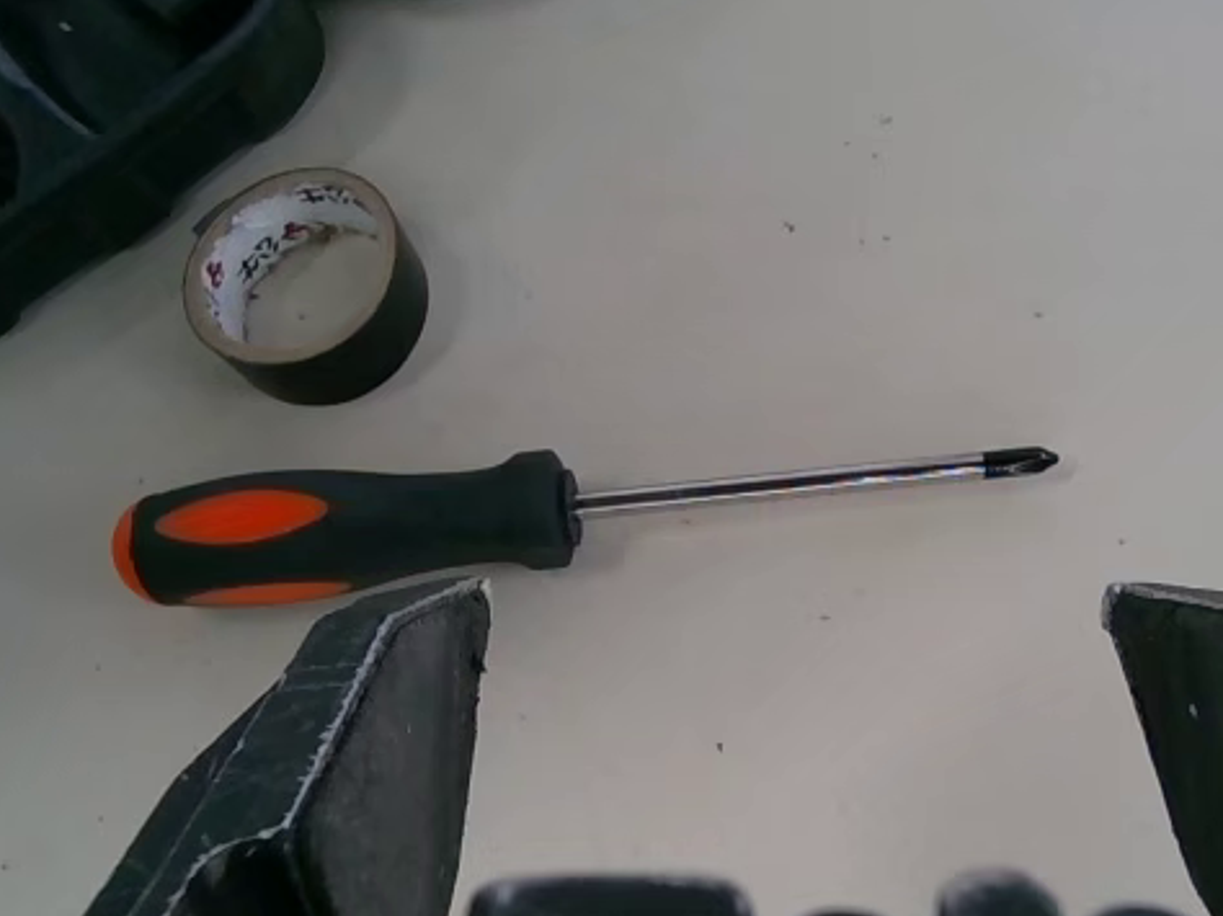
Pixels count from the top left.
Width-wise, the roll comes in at 1.9 in.
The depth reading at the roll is 9.3 in.
